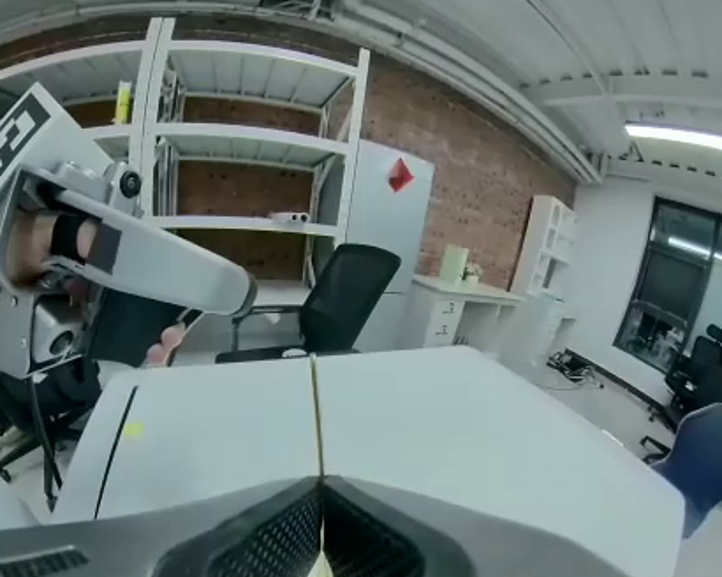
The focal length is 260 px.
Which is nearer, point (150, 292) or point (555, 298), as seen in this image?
point (150, 292)

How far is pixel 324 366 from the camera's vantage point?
0.46 metres

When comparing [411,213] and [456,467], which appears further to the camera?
[411,213]

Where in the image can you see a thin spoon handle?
(317, 416)

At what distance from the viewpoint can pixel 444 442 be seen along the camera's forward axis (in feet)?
1.05

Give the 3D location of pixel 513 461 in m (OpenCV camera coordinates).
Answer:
(0.224, 0.231, 0.301)

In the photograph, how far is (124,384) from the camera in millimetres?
287

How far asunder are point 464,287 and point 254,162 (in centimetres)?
188.9

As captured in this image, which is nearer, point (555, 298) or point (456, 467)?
point (456, 467)

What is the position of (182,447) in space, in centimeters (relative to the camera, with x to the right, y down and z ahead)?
(-19.7, 17.0, 21.6)

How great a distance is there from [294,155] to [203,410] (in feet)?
5.24

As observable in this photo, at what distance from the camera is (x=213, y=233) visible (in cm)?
171.5

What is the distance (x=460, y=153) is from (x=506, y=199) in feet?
2.69

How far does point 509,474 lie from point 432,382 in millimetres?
219

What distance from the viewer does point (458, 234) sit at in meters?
2.67

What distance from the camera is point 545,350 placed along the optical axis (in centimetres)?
292.9

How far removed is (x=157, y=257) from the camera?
0.334ft

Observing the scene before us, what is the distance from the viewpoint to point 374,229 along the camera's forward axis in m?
1.58
